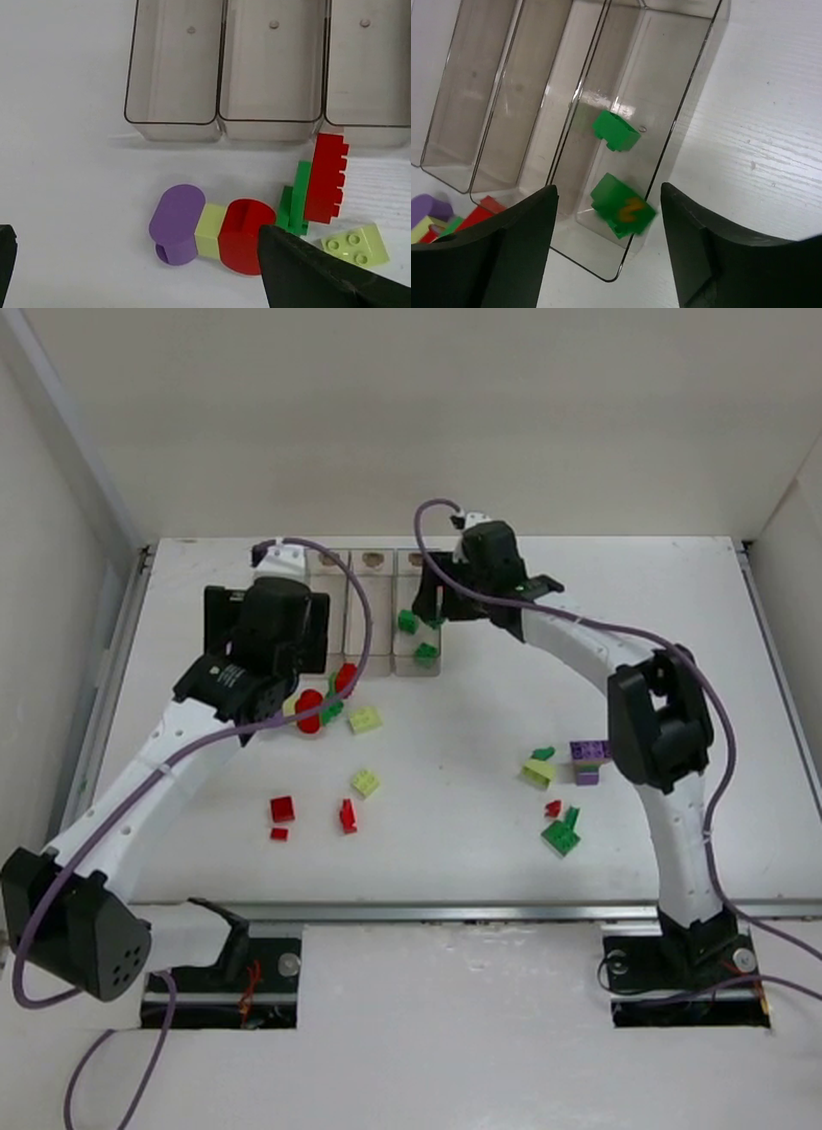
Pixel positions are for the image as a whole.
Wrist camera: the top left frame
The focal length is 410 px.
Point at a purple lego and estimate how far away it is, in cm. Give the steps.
Pixel: (176, 222)
Opposite edges: (168, 264), (182, 184)
Size in the image = √((182 − 168)² + (264 − 184)²) = 81 px
Real size ≈ 6.8 cm
Distance = focal length × real size / size in the image = 410 × 6.8 / 81 = 34.4 cm
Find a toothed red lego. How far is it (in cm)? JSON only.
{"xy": [327, 177], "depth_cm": 29.5}
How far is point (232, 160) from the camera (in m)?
0.375
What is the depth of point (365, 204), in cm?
34.0
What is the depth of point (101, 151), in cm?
41.0
